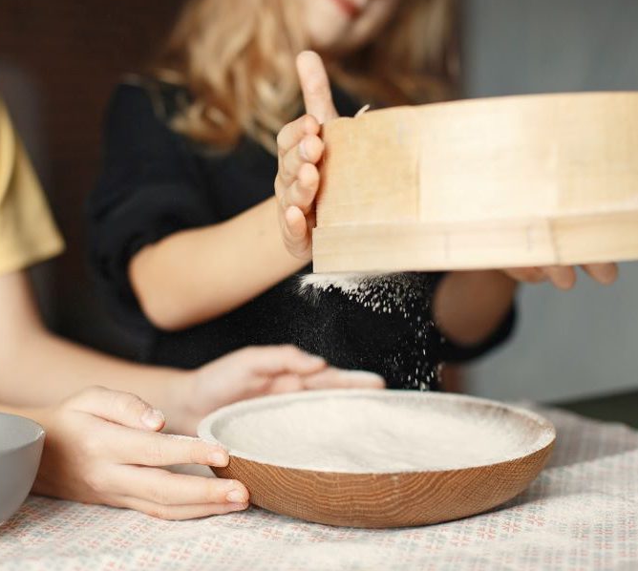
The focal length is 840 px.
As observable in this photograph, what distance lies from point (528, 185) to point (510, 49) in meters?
1.93

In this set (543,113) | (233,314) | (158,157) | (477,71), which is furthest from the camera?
(477,71)

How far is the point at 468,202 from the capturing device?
19.1 inches

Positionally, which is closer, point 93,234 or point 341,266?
point 341,266

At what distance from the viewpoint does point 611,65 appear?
2215mm

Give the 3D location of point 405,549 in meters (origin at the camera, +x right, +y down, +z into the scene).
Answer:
(0.05, 0.16, 0.51)

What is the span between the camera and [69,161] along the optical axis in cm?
305

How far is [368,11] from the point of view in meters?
0.94

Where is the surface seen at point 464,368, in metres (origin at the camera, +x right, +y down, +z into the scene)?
(0.42, 0.24, 2.41)

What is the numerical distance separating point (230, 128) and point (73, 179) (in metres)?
2.34

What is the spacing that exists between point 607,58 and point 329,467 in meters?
1.99

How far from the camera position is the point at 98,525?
566 millimetres

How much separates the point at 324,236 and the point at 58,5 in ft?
9.28

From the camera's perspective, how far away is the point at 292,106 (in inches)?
32.7

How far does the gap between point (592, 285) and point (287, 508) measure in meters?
1.89

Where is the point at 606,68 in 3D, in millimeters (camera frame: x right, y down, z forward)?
(762, -575, 2217)

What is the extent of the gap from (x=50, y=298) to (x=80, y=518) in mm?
2503

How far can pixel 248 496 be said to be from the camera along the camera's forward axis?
0.56 meters

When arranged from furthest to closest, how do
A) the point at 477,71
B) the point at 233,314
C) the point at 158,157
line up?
the point at 477,71 > the point at 158,157 > the point at 233,314

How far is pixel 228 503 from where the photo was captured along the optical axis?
1.85ft

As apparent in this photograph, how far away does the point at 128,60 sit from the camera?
10.5ft

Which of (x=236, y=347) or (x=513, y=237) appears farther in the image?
(x=236, y=347)

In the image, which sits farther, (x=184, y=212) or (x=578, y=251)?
(x=184, y=212)
